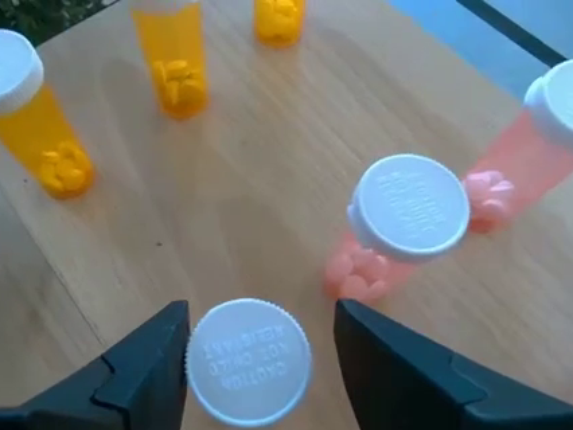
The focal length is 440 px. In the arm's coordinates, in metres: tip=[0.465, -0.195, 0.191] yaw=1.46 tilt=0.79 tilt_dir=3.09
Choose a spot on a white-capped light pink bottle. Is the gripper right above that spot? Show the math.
White-capped light pink bottle: at (248, 362)
Where the gripper would land: (270, 316)
Offset right in the image ~ -0.006 m
Offset up in the image ~ -0.014 m
Image right, in the arm's axes = (cos(yaw), sin(yaw)) = (cos(1.46), sin(1.46)) = (0.111, 0.994)
Image up, in the arm's axes = (-sin(yaw), cos(yaw)) = (-0.994, 0.111)
Move = offset right * image right + offset up * image up = -0.006 * (0.111, 0.994) + (-0.014) * (-0.994, 0.111) = (0.013, -0.008) m
New position = tip + move = (0.465, -0.195) + (0.013, -0.008) = (0.478, -0.203) m
Distance to move = sqrt(0.013**2 + (-0.008)**2) = 0.015 m
Lined up (within 0.02 m)? 0.015 < 0.02, so yes
